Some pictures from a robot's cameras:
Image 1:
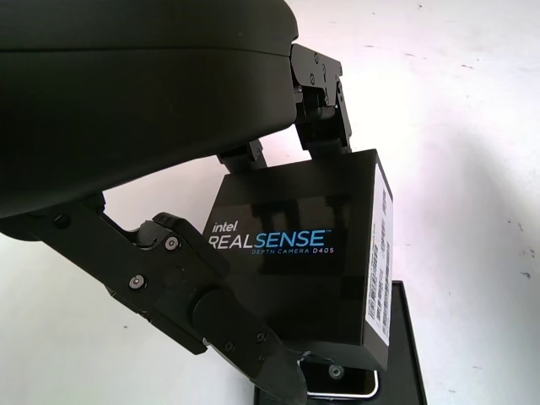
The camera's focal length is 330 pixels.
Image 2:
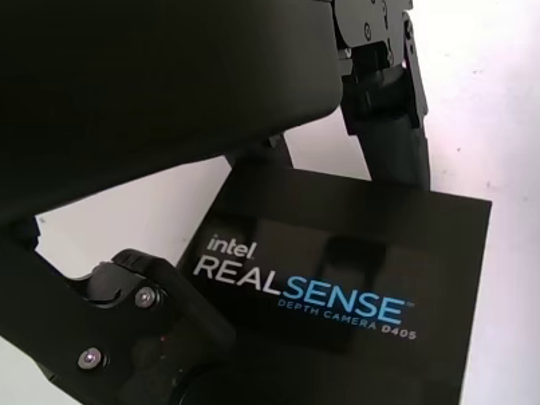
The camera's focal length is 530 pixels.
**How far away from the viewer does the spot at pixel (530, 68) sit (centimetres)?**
Somewhere near 23.5 cm.

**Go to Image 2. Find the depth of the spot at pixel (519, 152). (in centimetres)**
Around 22.3 cm.

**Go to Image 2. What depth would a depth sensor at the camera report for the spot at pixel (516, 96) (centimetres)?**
Maybe 23.2 cm.

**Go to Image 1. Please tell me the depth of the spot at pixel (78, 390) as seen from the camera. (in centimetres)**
It's 22.9 cm away.

